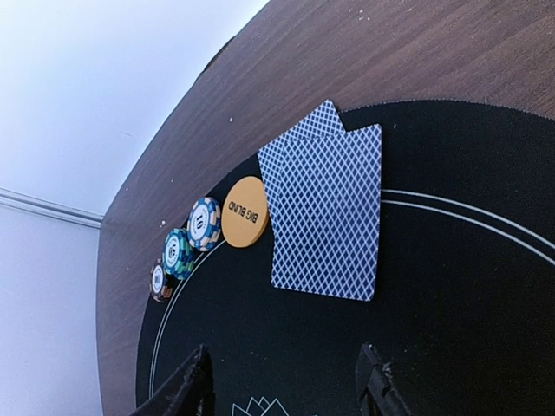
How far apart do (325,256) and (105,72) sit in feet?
1.282

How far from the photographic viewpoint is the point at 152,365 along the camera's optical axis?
25.6 centimetres

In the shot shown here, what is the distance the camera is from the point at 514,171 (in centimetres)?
9.0

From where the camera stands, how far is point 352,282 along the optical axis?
0.425 feet

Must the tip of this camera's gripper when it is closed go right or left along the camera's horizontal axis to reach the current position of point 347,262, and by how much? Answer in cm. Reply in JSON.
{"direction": "right", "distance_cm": 2.9}

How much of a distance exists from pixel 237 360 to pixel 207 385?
98 millimetres

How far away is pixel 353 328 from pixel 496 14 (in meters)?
0.177

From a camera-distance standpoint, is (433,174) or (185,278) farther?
(185,278)

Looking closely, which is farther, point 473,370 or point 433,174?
point 433,174

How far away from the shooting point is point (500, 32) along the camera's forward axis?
0.100 meters

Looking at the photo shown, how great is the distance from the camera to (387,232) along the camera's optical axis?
0.125 meters

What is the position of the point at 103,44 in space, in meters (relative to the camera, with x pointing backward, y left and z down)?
(-0.297, 0.233, -0.211)

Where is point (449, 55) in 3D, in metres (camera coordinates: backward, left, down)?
(-0.120, -0.086, -0.077)

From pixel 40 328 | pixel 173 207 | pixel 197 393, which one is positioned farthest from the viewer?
pixel 40 328

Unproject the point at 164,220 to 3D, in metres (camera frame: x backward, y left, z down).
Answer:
(-0.307, 0.129, 0.016)

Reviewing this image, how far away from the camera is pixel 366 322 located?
12.0 centimetres

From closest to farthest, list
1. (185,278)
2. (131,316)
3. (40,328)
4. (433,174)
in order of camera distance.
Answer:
(433,174), (185,278), (131,316), (40,328)

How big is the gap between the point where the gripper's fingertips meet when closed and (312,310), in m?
0.052

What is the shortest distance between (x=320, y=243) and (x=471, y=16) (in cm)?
15.1

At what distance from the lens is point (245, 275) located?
184mm

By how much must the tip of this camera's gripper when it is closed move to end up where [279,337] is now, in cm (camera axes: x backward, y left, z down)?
(-6.0, 0.3, 1.8)

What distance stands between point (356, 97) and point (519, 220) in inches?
4.32

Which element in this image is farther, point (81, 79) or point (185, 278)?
point (81, 79)

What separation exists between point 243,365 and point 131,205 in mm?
343

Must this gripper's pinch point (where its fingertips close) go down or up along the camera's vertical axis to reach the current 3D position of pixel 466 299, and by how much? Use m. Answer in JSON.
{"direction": "up", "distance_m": 0.019}

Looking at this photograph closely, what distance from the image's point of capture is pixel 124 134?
0.439m

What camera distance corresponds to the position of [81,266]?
558 millimetres
